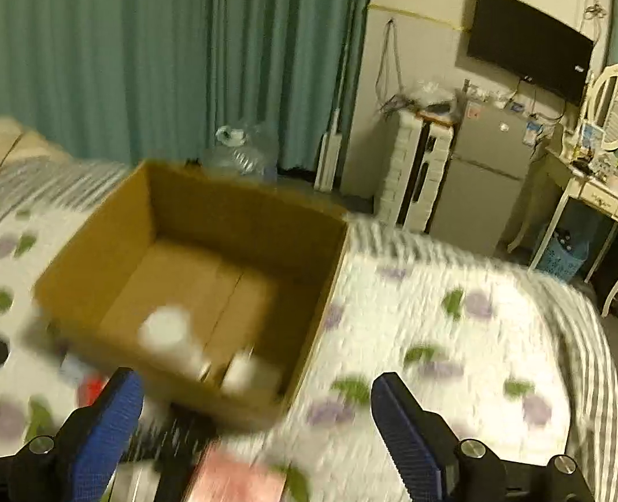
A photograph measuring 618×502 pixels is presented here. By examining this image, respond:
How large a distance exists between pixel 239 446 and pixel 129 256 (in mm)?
222

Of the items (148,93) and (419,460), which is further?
(148,93)

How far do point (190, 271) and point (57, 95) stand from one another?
44.41 inches

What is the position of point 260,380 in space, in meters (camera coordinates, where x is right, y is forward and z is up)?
(-0.040, 0.293, -0.112)

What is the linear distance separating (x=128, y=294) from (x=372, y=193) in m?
1.915

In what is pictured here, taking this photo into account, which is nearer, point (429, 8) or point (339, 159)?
point (429, 8)

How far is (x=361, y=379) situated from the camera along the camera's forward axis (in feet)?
1.037

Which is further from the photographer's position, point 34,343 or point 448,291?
point 448,291

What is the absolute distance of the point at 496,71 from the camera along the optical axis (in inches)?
60.71

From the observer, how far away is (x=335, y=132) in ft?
6.669

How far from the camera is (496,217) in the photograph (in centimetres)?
161.8

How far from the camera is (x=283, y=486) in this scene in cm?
22.9

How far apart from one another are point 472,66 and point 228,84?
1.420 m

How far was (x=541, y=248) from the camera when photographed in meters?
1.553

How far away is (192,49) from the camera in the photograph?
169.9 centimetres

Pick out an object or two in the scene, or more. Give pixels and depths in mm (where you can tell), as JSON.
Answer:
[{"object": "pink flat box", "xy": [233, 496], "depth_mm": 202}, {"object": "open cardboard box", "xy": [120, 236], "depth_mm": 316}, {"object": "water jug", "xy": [237, 150]}, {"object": "white bottle", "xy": [166, 332], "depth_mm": 230}, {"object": "dressing table", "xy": [606, 202]}, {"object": "white cube", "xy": [252, 372], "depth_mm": 297}]

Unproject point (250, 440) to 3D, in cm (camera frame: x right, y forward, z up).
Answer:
(-4.7, 27.3, -16.2)

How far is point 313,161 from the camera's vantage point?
218.0 centimetres
